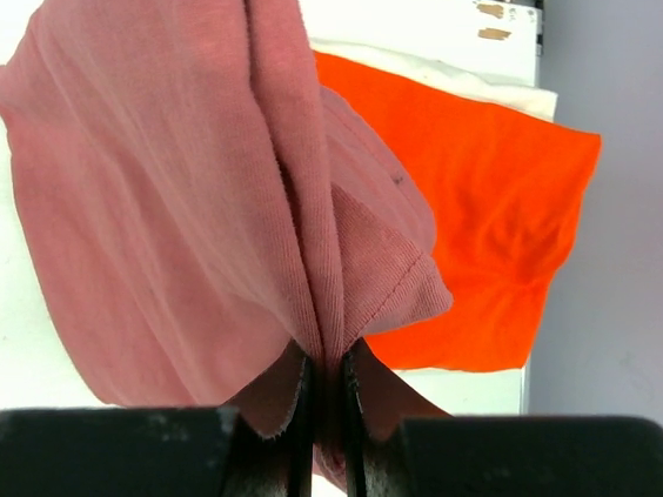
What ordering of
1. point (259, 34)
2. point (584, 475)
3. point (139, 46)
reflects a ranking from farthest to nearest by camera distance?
point (139, 46) → point (259, 34) → point (584, 475)

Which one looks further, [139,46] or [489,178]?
[489,178]

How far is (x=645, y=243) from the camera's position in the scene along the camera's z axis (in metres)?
0.36

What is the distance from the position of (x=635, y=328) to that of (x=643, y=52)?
0.22 meters

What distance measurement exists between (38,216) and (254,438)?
26.1cm

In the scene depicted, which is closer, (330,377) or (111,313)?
(330,377)

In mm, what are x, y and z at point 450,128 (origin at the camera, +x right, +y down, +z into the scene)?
(78, -79, 305)

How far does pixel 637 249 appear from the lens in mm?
365

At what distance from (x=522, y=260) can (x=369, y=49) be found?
0.18 metres

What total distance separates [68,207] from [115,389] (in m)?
0.10

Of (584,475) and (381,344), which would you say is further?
(381,344)

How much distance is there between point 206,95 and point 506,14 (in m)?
0.36

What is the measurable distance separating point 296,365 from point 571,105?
41.3 cm

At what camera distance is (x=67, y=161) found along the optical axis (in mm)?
234

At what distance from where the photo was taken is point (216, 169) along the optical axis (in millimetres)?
117

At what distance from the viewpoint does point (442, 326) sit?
1.041 ft

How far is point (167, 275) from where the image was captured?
18.6cm

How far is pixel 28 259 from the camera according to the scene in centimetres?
27.6

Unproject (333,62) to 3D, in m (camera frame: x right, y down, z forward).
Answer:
(0.001, -0.108, 0.273)

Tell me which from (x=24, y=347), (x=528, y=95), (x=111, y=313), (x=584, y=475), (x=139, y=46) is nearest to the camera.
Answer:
(x=584, y=475)

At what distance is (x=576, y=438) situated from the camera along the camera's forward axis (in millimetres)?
32

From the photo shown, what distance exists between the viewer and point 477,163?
1.033 feet

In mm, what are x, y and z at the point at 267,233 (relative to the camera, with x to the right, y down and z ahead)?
(-16, -4, 113)
